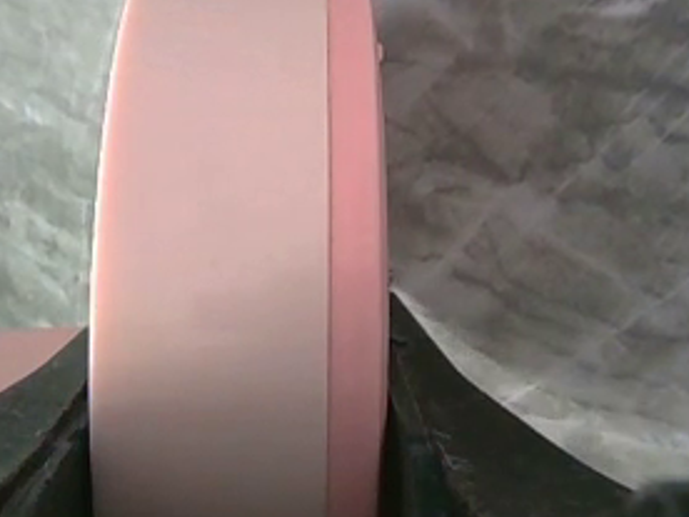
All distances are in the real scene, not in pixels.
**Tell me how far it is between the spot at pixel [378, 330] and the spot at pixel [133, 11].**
0.044 metres.

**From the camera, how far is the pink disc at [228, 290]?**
0.091 metres.

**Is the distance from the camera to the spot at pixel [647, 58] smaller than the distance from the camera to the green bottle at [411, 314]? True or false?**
This photo doesn't show any green bottle.

